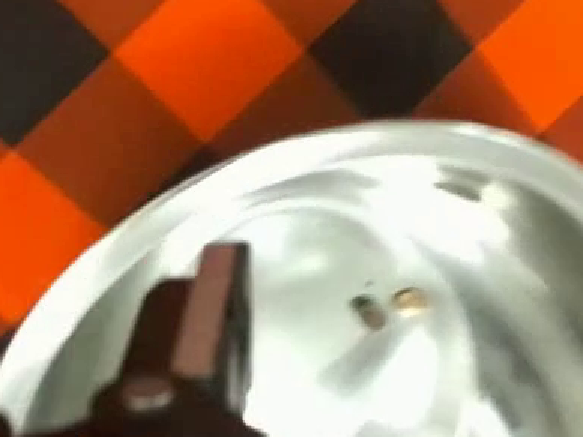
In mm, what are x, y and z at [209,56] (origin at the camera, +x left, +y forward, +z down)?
(24, 325, -48)

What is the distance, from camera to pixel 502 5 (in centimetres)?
33.8

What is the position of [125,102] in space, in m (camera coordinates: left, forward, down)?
(0.049, 0.326, -0.034)

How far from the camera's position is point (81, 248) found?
34.3 cm

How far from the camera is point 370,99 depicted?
0.34m

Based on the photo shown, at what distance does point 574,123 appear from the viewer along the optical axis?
14.33 inches

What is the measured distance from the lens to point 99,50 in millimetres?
316

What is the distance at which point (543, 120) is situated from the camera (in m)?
0.36

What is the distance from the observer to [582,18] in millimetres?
347

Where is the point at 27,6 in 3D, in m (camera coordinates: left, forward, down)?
(0.073, 0.307, -0.059)

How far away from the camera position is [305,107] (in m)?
0.34

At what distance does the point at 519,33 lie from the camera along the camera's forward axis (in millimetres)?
344
